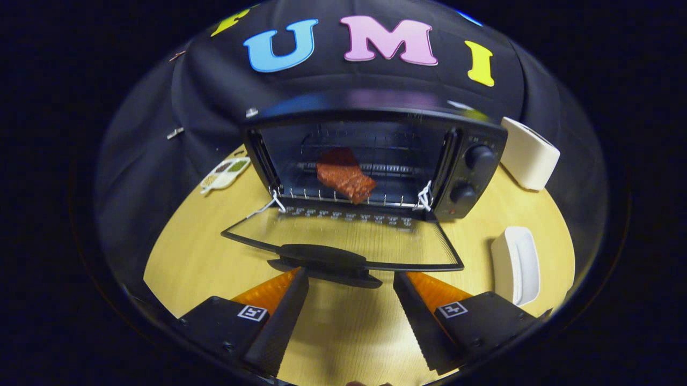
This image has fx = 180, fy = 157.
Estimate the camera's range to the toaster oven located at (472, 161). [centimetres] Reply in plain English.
The distance between the camera and the toaster oven located at (472, 161) comes out to 15.7 centimeters.
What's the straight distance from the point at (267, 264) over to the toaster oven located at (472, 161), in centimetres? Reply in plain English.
From the point at (267, 264) to the toaster oven located at (472, 161) it is 32.1 centimeters.
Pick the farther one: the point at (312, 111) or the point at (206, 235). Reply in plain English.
When the point at (312, 111) and the point at (206, 235) are compared by camera distance, the farther is the point at (206, 235).
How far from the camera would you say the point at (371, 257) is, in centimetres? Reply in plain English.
The scene depth at the point at (371, 257) is 22.7 centimeters.
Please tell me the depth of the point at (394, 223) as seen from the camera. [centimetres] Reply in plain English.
The point at (394, 223) sits 26.6 centimeters from the camera.
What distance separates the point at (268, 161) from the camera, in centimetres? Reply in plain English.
The point at (268, 161) has a depth from the camera of 22.2 centimeters.
